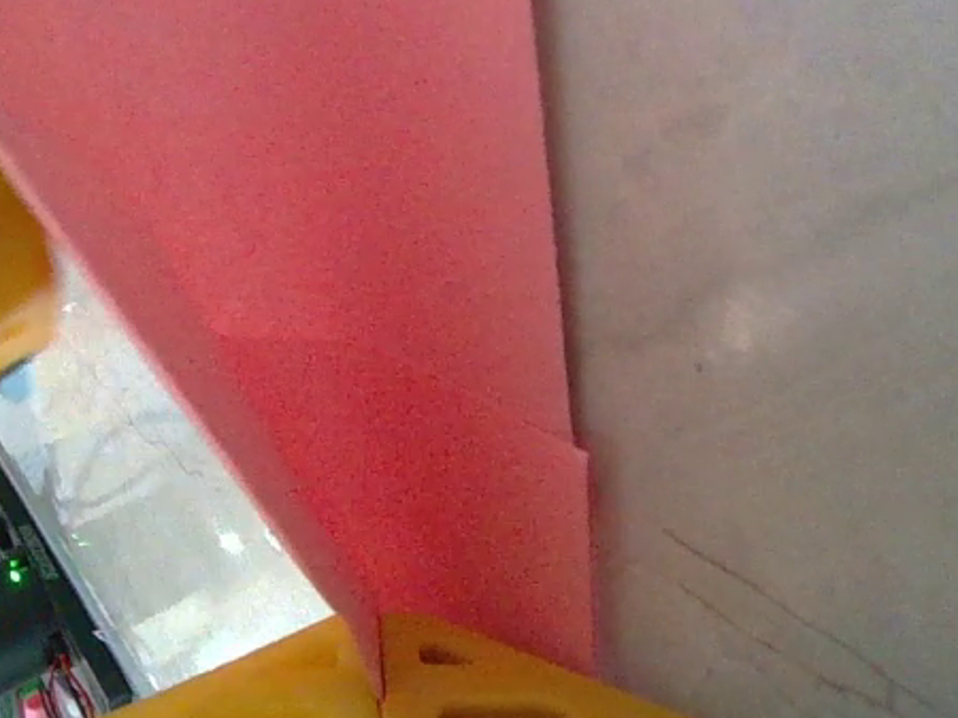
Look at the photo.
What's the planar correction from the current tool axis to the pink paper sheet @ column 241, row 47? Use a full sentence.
In gripper coordinates, pointing the fingers straight at the pink paper sheet @ column 241, row 47 calls for a shift of 1.2cm to the left and 6.4cm up.
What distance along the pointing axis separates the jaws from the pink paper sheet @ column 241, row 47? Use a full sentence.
The pink paper sheet lies ahead of the gripper tips, along the gripper axis, by 0.5cm.
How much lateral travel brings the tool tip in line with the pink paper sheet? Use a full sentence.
The left-right offset of the pink paper sheet with respect to the end effector is 1.2cm to the left.
